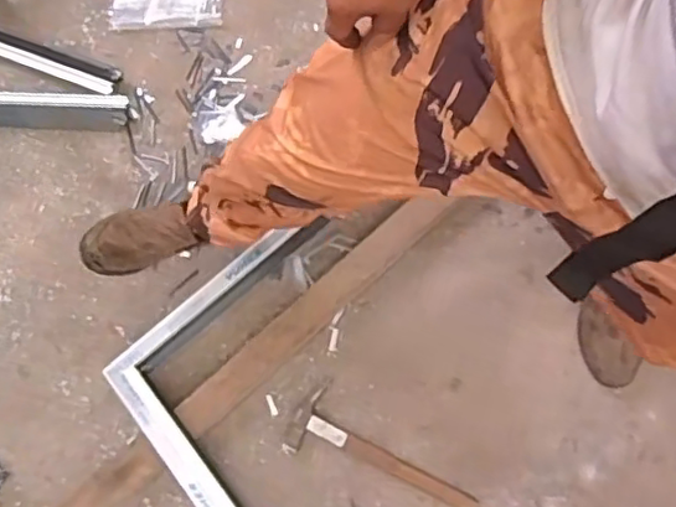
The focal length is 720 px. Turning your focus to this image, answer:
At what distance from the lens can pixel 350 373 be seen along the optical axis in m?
1.272

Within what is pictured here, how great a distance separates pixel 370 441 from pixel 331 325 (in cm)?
20.0

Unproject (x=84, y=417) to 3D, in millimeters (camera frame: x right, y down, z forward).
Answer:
(-444, 284, 1244)

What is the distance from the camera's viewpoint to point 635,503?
49.91 inches

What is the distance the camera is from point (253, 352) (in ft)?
4.070

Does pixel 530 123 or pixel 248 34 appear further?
pixel 248 34

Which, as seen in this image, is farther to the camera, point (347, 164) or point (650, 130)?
point (347, 164)

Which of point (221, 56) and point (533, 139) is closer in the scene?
point (533, 139)

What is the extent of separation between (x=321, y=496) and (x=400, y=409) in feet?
0.637

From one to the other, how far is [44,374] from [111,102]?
0.514 metres

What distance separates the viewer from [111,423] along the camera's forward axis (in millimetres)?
1241

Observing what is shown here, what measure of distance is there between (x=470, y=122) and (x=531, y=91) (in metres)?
0.073

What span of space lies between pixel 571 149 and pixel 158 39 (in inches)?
39.15

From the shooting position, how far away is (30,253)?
1.270 m

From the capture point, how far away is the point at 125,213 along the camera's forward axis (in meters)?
1.047

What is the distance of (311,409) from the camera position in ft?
4.090

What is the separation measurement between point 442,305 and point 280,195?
0.628 metres

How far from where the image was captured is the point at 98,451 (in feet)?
4.024

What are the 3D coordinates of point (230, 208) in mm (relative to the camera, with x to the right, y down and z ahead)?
(-139, -58, 905)

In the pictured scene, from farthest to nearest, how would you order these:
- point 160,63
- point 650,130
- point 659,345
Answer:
1. point 160,63
2. point 659,345
3. point 650,130

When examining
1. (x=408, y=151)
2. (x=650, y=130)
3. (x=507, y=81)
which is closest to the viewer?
(x=650, y=130)

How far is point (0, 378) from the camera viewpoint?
1242mm

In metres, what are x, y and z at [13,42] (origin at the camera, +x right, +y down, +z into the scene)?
(-0.629, -0.407, 1.291)
